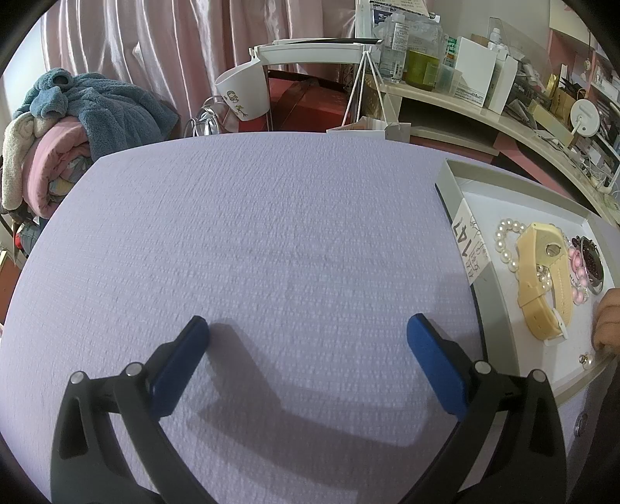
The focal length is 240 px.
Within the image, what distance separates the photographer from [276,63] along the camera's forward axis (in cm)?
34.8

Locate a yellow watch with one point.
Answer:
(543, 275)

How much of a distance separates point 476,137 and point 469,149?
2.15 inches

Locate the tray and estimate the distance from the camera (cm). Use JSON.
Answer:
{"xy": [450, 182], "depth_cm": 15.0}

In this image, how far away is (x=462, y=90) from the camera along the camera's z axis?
1.406 ft

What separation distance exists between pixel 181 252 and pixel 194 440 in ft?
0.38

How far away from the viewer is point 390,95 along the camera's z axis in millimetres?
402

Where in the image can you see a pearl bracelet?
[502,249]

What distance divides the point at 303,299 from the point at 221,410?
7.3 centimetres

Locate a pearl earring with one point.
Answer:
(586, 361)

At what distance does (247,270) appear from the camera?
136 millimetres

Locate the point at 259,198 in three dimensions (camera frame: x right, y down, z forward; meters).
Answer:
(-0.036, -0.040, 0.171)

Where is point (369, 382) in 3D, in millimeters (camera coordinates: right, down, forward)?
(29, 62, 99)

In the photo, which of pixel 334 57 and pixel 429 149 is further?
pixel 334 57

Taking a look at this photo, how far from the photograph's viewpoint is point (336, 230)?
0.15m

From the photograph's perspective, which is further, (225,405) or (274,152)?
(274,152)

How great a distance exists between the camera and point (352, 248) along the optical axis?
0.14 m

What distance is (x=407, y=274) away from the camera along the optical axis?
0.13 m

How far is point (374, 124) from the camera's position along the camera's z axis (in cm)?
45.0

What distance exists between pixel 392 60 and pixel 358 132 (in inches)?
8.97

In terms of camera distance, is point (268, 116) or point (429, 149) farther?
point (268, 116)
